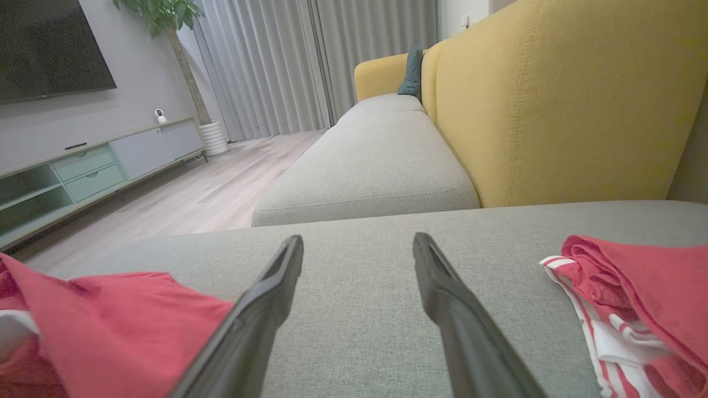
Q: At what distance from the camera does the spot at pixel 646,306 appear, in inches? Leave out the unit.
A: 6.6
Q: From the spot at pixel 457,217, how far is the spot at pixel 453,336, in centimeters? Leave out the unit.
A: 36.1
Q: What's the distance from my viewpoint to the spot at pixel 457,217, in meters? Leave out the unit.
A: 0.406
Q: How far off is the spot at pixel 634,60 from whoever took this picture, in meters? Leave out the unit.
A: 0.376
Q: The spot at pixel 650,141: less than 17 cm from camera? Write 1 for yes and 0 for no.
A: 0
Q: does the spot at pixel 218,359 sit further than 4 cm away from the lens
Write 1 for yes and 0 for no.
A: 1
